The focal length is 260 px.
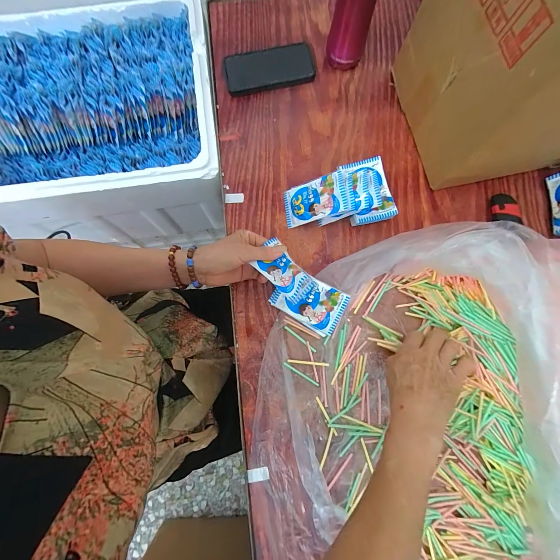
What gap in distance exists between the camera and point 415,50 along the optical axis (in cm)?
43.2

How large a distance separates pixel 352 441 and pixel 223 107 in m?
0.614

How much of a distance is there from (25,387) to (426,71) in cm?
62.2

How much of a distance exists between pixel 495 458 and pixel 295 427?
0.285 m

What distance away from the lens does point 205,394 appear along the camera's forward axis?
448mm

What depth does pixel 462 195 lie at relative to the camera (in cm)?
45.7

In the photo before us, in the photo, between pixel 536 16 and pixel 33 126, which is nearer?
pixel 536 16

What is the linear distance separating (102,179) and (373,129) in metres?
0.489

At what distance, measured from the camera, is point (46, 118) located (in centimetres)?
53.2

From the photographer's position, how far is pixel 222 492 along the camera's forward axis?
0.925 metres

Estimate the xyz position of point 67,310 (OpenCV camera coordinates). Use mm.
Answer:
(-187, 27, 228)

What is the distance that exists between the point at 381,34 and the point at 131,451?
770 millimetres

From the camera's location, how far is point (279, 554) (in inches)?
13.54

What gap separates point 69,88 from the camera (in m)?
0.528

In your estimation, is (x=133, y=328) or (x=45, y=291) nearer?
(x=45, y=291)

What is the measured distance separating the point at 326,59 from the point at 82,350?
2.036 feet

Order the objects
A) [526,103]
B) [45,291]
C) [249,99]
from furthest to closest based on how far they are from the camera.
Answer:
[249,99] → [526,103] → [45,291]

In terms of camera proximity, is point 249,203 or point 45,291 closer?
point 45,291

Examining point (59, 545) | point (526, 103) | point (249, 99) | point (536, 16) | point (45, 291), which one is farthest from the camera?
point (249, 99)

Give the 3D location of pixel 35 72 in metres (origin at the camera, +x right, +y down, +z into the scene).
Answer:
(-0.505, -0.427, 0.538)

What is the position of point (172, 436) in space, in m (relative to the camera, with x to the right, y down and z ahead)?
(-0.157, 0.229, 0.379)

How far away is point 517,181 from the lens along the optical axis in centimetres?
46.7

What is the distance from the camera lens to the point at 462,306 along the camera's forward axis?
402 millimetres
